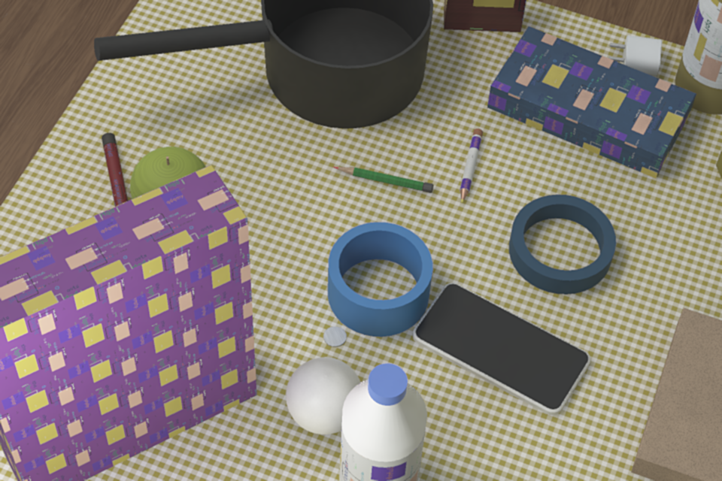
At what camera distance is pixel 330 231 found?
1445 millimetres

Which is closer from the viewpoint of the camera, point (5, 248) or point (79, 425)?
point (79, 425)

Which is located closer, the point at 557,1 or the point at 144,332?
the point at 144,332

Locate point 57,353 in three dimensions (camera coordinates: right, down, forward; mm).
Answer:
(-225, 84, 1118)

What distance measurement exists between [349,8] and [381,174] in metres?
0.227

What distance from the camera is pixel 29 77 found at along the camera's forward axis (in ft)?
9.088

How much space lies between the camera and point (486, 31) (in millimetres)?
1597

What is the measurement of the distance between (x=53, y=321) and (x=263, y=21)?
489mm

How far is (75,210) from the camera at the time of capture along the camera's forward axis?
1.450m

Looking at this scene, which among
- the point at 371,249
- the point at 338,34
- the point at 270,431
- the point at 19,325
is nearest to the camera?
the point at 19,325

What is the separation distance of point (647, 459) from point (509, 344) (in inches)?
6.55

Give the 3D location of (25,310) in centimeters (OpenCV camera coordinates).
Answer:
(-23.7, 5.0, 106.5)

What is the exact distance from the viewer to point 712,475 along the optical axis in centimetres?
127.8

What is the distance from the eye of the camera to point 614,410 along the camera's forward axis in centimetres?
134.5

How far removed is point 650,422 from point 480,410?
0.149 meters

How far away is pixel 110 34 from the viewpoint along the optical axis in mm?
2836

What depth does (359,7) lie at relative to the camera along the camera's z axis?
63.14 inches
